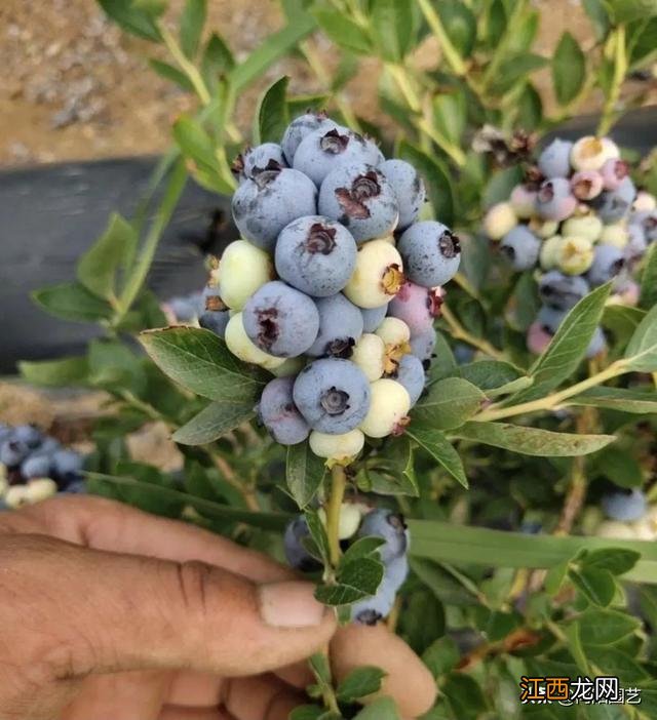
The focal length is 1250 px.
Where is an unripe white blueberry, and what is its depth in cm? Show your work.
Position in the image: (375, 275)
Opposite edges: (362, 307), (387, 242)
Span in the image = √((387 − 362)² + (307 − 242)²) = 70 px
Actual span ≈ 1.4 cm
Distance from the camera = focal length × actual span / span in the image = 1250 × 1.4 / 70 = 25.0 cm
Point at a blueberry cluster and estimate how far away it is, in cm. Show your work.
Position in the image: (332, 285)
Opposite edges: (319, 116), (344, 461)
Span in the image = √((344 − 319)² + (461 − 116)²) = 346 px
Actual span ≈ 7.0 cm
Distance from the camera = focal length × actual span / span in the image = 1250 × 7.0 / 346 = 25.3 cm
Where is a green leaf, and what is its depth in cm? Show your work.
Position in the image: (532, 440)
Opposite edges: (454, 432), (608, 444)
Span in the image = √((608 − 454)² + (444 − 432)²) = 154 px
Actual span ≈ 3.5 cm
Distance from the camera = focal length × actual span / span in the image = 1250 × 3.5 / 154 = 28.4 cm
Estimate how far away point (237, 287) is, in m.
0.253
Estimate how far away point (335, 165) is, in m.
0.252
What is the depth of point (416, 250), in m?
0.264
